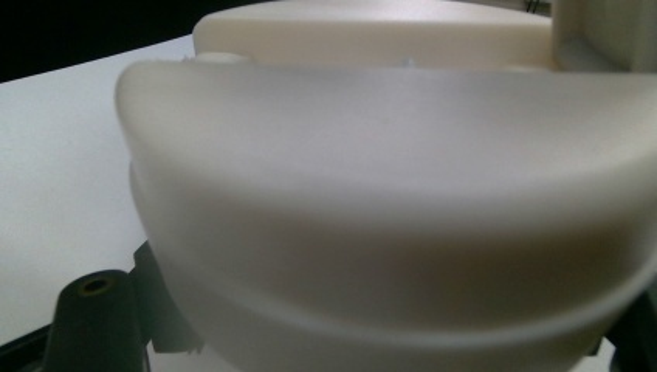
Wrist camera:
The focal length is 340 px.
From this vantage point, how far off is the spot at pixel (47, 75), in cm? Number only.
33.8

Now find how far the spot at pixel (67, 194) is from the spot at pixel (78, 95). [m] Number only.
0.155

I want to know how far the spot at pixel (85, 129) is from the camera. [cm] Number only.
25.5

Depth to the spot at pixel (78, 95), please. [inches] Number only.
11.9

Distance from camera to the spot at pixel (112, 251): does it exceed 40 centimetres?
nope

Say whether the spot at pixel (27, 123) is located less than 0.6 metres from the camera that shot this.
yep

